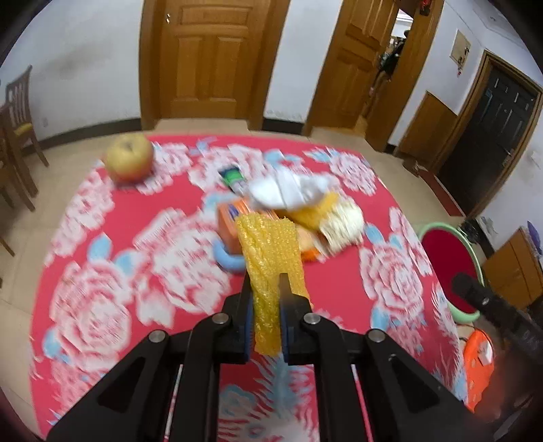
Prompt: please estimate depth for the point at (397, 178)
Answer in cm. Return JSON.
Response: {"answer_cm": 162.0}

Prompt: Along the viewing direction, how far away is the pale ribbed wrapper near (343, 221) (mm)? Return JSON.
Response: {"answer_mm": 223}

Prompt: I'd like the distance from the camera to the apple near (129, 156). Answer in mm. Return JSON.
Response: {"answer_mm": 209}

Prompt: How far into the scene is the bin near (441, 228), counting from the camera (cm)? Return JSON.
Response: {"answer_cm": 37.1}

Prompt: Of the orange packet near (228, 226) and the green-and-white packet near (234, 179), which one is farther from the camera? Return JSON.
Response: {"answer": "green-and-white packet"}

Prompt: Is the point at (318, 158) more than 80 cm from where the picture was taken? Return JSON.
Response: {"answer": false}

